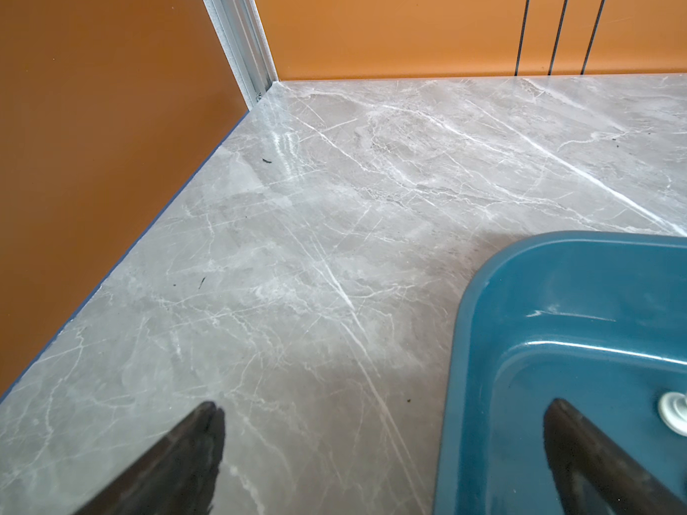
1. If the robot grabbed at the view's centre and missed the white pawn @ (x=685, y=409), on which side of the white pawn did that attempt land, right or left?
left
2. If the gripper pushed the white pawn sideways away from itself, which way would the white pawn slide, right or left, from the camera's view?
right
